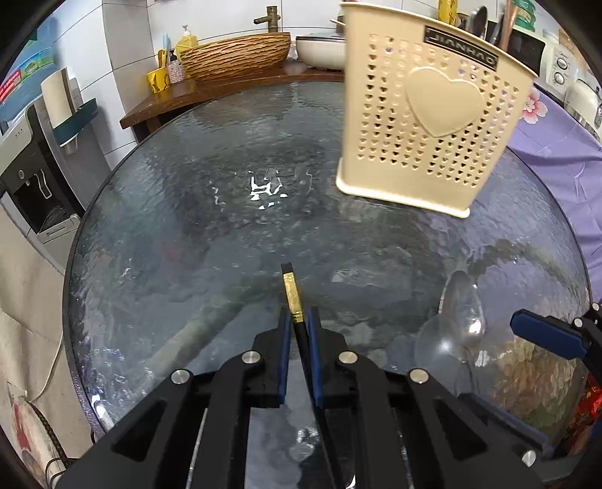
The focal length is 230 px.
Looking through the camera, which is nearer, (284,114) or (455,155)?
(455,155)

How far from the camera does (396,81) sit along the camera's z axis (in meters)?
0.106

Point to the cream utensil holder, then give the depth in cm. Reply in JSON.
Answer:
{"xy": [433, 117], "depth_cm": 11.6}

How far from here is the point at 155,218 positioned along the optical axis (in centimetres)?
18.9

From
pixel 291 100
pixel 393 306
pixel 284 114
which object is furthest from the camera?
pixel 291 100

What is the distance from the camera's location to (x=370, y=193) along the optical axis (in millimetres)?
189

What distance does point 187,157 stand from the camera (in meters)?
0.254

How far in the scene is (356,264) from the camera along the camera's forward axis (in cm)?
15.6

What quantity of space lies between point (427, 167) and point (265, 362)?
173 mm

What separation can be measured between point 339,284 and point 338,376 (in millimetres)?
79

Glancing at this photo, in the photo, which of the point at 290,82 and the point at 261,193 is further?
the point at 290,82

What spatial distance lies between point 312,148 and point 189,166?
0.149 m

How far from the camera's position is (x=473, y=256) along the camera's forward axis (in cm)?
15.7

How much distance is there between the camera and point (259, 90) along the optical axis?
430mm

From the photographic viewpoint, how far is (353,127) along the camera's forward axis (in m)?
0.144

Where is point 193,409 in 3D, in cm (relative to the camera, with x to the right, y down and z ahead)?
(-3.6, 5.2, 5.8)

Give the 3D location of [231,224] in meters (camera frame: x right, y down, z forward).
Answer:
(-0.056, -0.024, 0.180)

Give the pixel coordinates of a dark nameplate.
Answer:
(462, 48)

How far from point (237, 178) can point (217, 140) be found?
11.0 cm
